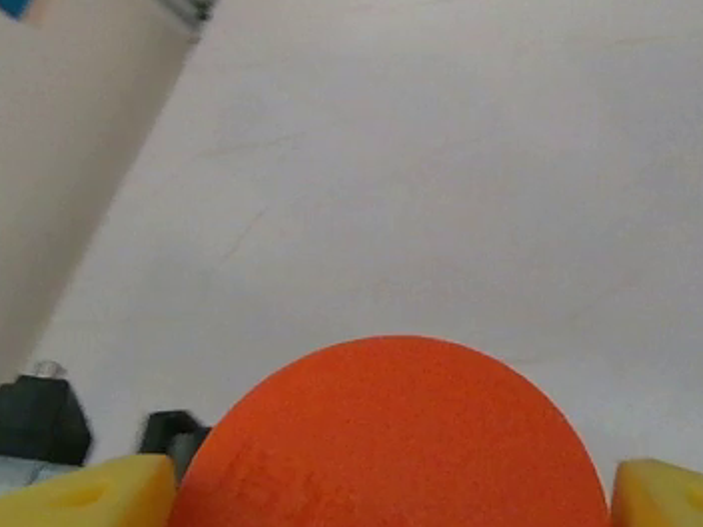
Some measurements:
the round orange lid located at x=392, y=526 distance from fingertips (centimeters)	1.3
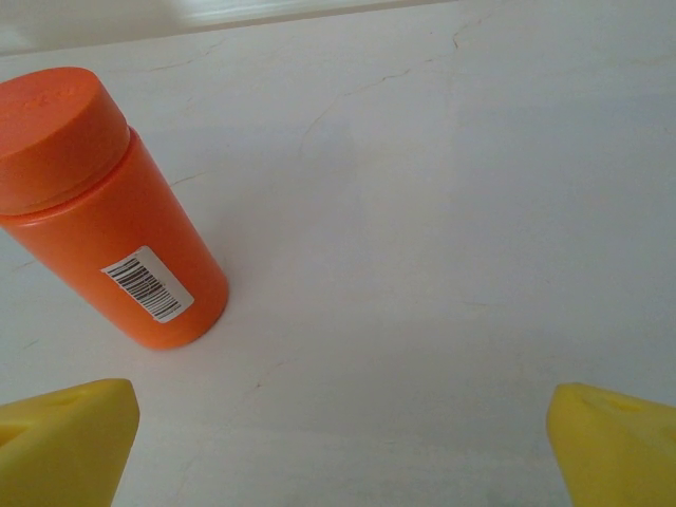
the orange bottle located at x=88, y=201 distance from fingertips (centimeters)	9.4
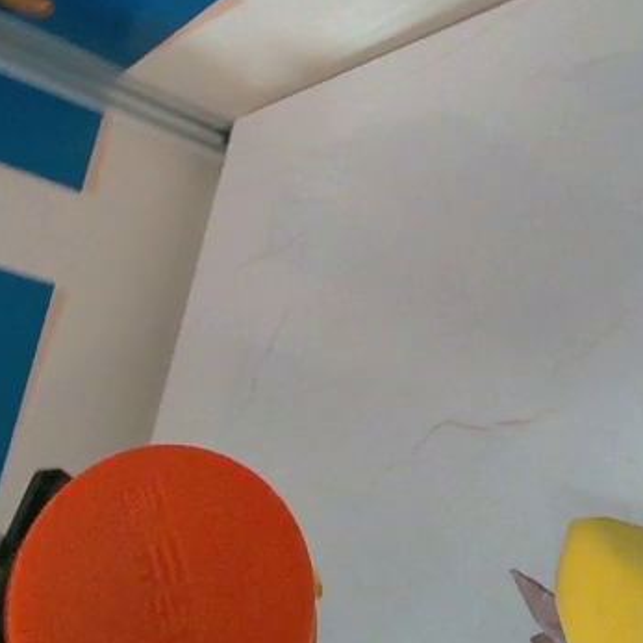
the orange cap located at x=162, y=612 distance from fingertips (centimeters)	2.2
